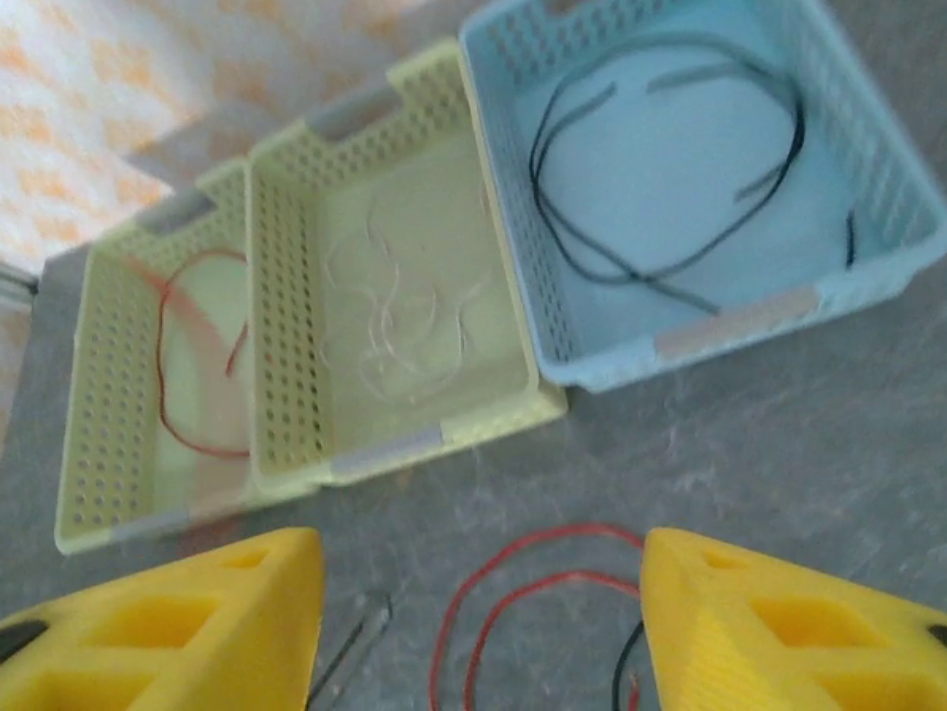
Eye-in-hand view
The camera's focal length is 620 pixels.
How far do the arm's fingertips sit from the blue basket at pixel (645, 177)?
about 39.7 cm
